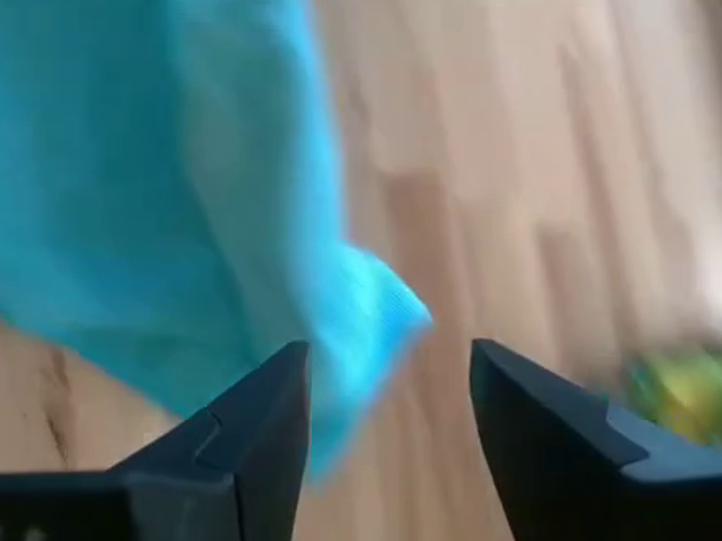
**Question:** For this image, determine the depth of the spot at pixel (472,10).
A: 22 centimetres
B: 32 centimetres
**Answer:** B: 32 centimetres

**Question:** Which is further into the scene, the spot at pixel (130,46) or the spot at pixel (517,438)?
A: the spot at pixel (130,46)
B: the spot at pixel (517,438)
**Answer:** A: the spot at pixel (130,46)

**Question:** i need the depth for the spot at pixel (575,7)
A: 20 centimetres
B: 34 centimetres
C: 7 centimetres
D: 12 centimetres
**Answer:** B: 34 centimetres

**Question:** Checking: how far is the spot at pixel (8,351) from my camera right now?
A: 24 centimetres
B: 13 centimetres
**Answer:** A: 24 centimetres

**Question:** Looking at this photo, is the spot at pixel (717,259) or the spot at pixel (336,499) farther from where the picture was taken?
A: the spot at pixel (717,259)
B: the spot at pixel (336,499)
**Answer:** A: the spot at pixel (717,259)

